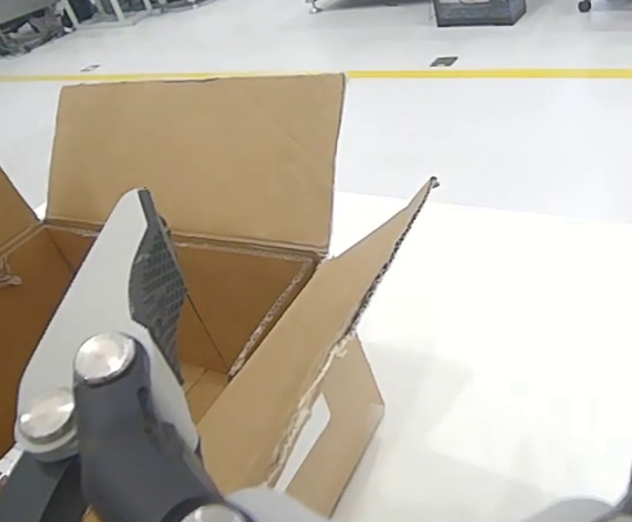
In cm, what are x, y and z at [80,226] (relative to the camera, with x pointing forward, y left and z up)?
(51.2, 19.7, 3.1)

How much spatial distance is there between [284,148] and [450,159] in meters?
1.595

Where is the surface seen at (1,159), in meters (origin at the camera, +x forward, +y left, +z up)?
(3.125, 1.605, 0.526)

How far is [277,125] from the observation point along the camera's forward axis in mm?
394

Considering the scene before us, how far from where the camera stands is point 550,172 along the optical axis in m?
1.671

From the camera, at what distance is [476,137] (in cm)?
196.6

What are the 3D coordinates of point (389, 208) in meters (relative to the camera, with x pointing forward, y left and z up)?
(0.679, -0.079, 0.061)

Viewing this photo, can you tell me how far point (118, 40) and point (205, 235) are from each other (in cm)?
480.7

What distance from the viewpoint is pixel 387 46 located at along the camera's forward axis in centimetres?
295.6

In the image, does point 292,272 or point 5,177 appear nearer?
point 292,272

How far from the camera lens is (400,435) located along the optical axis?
44.8cm

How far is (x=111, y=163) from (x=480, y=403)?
35.4 cm

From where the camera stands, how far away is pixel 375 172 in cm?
197.5

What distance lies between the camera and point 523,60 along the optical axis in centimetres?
235.2

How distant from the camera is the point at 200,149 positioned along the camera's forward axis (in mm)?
438

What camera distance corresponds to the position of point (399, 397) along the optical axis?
47.4 cm

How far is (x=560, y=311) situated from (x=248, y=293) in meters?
0.264

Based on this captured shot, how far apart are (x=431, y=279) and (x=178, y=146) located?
26.8 cm

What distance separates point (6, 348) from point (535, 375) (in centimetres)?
42.8
